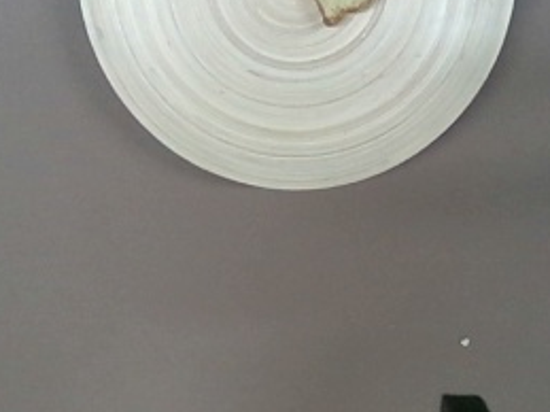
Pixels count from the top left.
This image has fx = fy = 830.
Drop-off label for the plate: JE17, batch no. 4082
**Estimate how far from the lens pixel [521, 168] is. [centimeters]**
Pixel [521, 168] has a depth from the camera of 63.9 centimeters.

**how far is the plate at [219, 60] from pixel [485, 181] in real life
[centimeters]**
The segment joining pixel [485, 181] and the plate at [219, 60] has a length of 22.5 centimeters.

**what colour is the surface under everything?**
Greyish brown.

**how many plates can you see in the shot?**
There is one plate.

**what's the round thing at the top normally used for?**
It's normally used for serving or holding food.

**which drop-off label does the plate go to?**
The plate goes to JE17.

**Tell me the distance from the viewpoint to the plate at [219, 60]. [centimeters]**
Along the camera's viewing axis, the plate at [219, 60] is 59.9 centimeters out.

**what depth is pixel [548, 124] at
[centimeters]**
From the lens, pixel [548, 124] is about 63.0 centimeters away.

